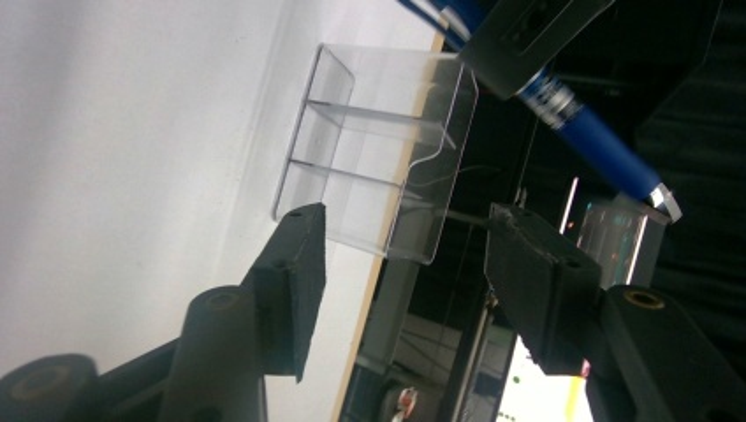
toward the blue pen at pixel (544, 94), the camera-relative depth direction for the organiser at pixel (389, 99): closer
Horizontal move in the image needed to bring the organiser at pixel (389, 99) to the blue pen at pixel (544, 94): right.
